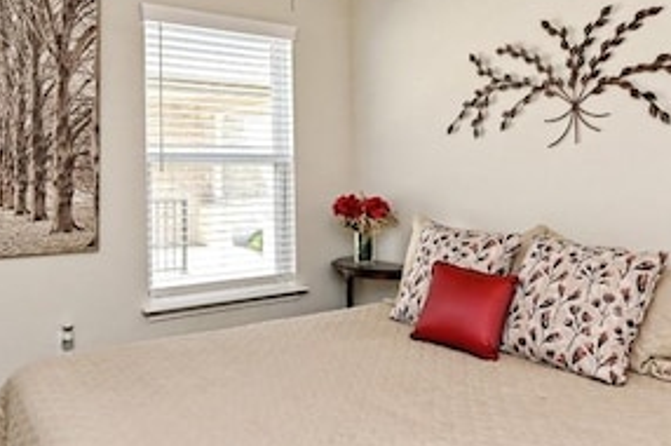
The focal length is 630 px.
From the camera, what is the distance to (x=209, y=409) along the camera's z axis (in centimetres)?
180

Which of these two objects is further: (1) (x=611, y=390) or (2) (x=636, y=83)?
(2) (x=636, y=83)

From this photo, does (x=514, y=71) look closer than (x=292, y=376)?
No

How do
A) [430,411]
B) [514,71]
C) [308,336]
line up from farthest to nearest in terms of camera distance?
[514,71] → [308,336] → [430,411]

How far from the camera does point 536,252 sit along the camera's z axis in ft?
8.45

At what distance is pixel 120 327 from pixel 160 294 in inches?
10.1

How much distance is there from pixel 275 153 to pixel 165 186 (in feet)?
2.34

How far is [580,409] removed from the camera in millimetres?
1909

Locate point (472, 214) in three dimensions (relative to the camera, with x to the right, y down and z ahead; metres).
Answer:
(0.66, -0.06, 3.28)

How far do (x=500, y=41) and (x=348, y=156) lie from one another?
1.22m

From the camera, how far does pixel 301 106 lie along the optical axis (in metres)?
3.70

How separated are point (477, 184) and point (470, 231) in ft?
0.91

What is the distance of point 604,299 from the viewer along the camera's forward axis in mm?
2288

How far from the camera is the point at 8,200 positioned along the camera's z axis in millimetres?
2671

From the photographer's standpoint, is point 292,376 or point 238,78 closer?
point 292,376

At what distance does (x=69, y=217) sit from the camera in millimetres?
2862

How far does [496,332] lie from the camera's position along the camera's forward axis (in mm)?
2391

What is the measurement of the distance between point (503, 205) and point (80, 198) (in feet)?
6.59

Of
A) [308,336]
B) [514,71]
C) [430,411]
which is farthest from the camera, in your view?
[514,71]

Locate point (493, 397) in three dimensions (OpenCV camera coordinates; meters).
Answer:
(0.44, 0.50, 1.97)

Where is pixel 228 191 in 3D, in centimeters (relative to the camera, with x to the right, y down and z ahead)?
(-61, -18, 345)

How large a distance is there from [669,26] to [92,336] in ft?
9.17

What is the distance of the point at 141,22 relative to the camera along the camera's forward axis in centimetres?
302
